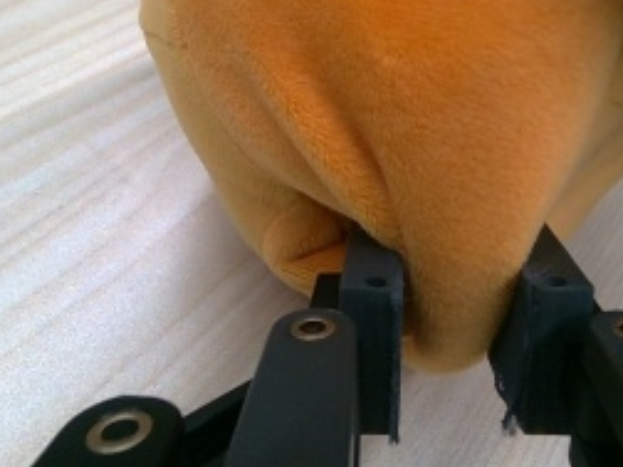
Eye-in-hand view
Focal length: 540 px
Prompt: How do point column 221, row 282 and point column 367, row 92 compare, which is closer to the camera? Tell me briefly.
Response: I'd say point column 367, row 92.

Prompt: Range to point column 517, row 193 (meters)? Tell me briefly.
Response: It's 0.071 metres away.

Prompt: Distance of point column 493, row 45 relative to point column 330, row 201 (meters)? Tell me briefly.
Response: roughly 0.035 metres

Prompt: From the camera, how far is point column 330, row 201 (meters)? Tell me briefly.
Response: Depth: 0.086 metres.

